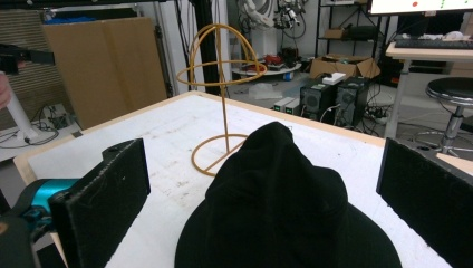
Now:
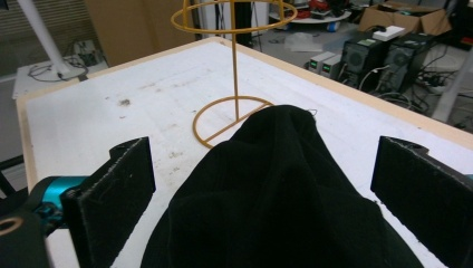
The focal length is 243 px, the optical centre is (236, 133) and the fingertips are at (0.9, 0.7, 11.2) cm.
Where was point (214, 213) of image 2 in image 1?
[246, 181]
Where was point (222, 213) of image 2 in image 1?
[251, 179]
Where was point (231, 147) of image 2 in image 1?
[242, 153]
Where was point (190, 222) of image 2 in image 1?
[230, 192]
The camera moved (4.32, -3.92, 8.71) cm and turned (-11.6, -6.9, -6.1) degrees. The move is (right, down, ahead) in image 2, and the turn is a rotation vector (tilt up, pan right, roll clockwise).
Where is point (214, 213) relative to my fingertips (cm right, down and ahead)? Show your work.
Match in image 1: (246, 181)
Lens distortion: small
Corrected for the turn = (246, 181) rotated by (11.6, 6.9, 6.1) degrees = (273, 134)
Parallax in y = 134 - 213 = -79 px
Pixels from centre = 134 - 133 = 1 px
Depth = (focal length * move down - pixels from centre * move ahead) / parallax = (243 * (-3.92) - 1 * 8.71) / (-79) = (-952.56 - 8.71) / (-79) = -961.27 / (-79) = 12.2 cm
Right of the camera = (x - centre x) * depth / focal length = (214 - 236) * 12.2 / 243 = -1.1 cm
Down from the camera = (y - centre y) * depth / focal length = (213 - 133) * 12.2 / 243 = 4.0 cm
Offset = (right, down, depth) - fingertips = (-1.1, 4.0, 12.2) - (0.9, 0.7, 11.2) = (-2.0, 3.3, 1.0) cm
Between the fingers? no
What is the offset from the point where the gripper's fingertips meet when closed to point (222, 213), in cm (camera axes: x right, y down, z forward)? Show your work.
Match in image 1: (251, 179)
Lens distortion: small
Corrected for the turn = (251, 179) rotated by (11.6, 6.9, 6.1) degrees = (278, 132)
Parallax in y = 132 - 213 = -81 px
Pixels from centre = 132 - 133 = -1 px
Depth = (focal length * move down - pixels from centre * move ahead) / parallax = (243 * (-3.92) - (-1) * 8.71) / (-81) = (-952.56 - (-8.71)) / (-81) = -943.85 / (-81) = 11.7 cm
Right of the camera = (x - centre x) * depth / focal length = (222 - 236) * 11.7 / 243 = -0.7 cm
Down from the camera = (y - centre y) * depth / focal length = (213 - 133) * 11.7 / 243 = 3.9 cm
Offset = (right, down, depth) - fingertips = (-0.7, 3.9, 11.7) - (0.9, 0.7, 11.2) = (-1.6, 3.2, 0.5) cm
Between the fingers? no
